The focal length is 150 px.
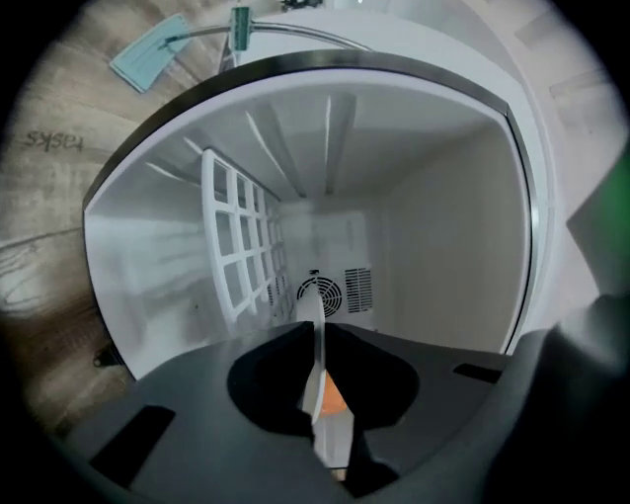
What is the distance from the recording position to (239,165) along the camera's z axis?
99mm

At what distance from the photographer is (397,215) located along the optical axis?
0.726 ft

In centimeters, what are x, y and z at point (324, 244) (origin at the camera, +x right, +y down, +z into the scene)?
(1.6, -1.3, 25.9)

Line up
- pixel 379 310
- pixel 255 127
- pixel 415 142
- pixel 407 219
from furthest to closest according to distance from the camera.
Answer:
pixel 379 310 > pixel 407 219 > pixel 415 142 > pixel 255 127

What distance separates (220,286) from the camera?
0.074 metres

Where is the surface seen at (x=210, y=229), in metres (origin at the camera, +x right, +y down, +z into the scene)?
(-0.056, -0.012, 0.070)

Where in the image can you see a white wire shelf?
(242, 246)

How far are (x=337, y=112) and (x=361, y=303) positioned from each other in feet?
0.937

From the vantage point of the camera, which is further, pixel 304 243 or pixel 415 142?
pixel 304 243

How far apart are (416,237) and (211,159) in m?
0.233

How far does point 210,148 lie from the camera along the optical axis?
0.068 m

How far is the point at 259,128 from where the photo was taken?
0.065 meters

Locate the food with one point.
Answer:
[333,398]

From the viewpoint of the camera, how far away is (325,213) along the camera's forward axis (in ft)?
0.826

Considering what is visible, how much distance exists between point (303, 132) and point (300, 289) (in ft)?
0.780

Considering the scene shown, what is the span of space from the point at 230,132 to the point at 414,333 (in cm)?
31.4

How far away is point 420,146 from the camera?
0.090 metres

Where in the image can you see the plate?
(316, 339)

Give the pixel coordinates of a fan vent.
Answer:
(324, 293)

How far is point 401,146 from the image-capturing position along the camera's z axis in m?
0.093
